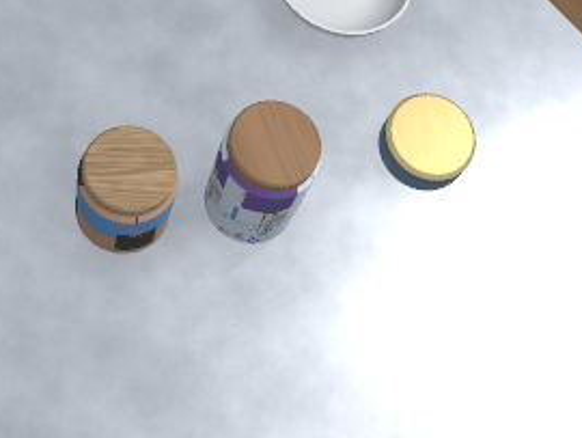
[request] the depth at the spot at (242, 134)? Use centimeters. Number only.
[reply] 89.2
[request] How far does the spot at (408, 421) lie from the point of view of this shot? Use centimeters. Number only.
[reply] 98.1
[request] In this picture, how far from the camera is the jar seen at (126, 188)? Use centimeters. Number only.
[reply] 89.6
